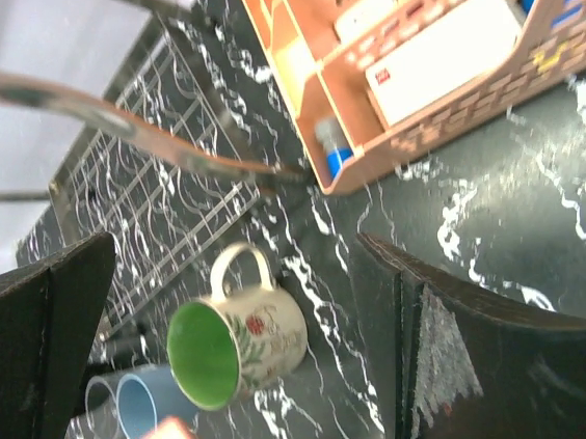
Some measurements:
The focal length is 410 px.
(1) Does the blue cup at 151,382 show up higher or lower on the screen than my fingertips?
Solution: lower
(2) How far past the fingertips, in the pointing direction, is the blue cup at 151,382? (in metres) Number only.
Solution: 0.045
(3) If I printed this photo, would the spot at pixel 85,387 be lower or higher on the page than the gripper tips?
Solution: lower
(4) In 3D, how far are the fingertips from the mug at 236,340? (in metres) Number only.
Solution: 0.236
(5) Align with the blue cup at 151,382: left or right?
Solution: left
